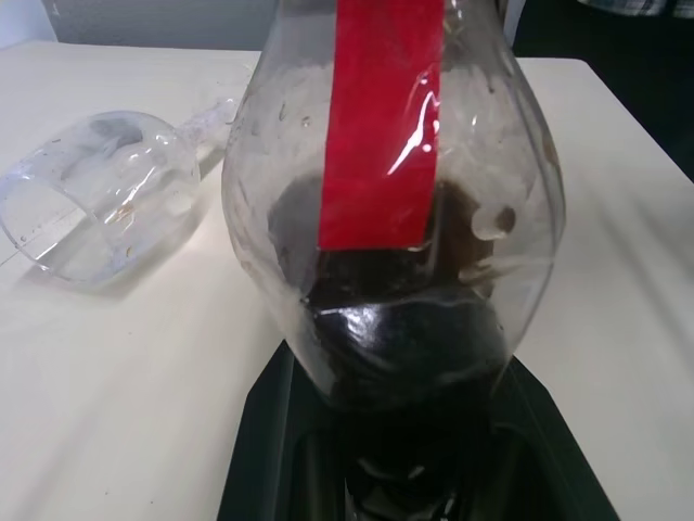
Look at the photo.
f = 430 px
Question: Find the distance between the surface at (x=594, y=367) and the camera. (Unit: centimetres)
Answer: The surface at (x=594, y=367) sits about 16.6cm away.

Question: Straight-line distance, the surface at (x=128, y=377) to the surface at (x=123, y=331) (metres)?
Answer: Somewhere around 0.026m.

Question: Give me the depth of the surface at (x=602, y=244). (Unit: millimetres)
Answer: 226mm.

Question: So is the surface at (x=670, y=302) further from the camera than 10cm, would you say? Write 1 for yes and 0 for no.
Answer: 1

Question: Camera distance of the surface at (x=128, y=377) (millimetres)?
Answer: 167mm or so.

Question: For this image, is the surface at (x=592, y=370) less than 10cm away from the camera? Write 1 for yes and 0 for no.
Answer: 0

